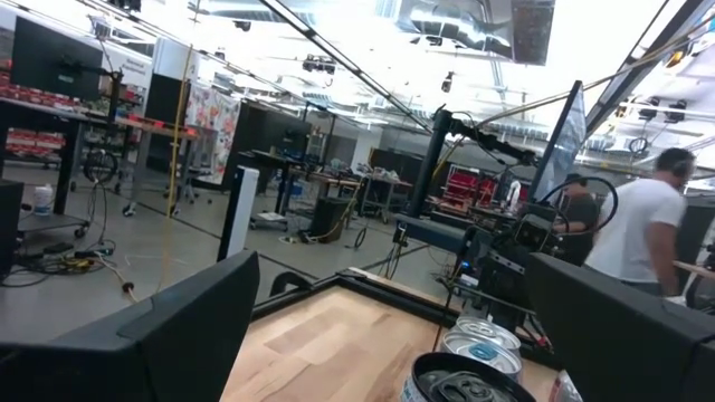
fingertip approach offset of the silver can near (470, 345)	10 cm
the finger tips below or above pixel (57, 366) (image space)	above
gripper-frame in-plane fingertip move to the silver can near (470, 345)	7 cm right, 12 cm down
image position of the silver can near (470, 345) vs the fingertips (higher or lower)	lower
